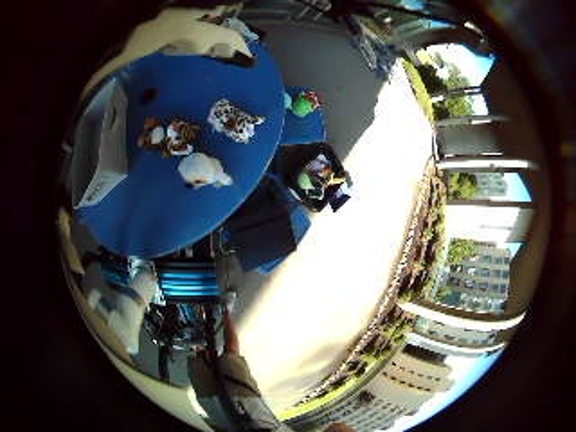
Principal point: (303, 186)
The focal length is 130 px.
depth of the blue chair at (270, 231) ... 728 mm
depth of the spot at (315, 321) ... 1428 mm
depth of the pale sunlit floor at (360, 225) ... 1852 mm
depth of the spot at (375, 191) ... 2099 mm
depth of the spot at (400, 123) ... 3169 mm
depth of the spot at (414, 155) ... 3826 mm
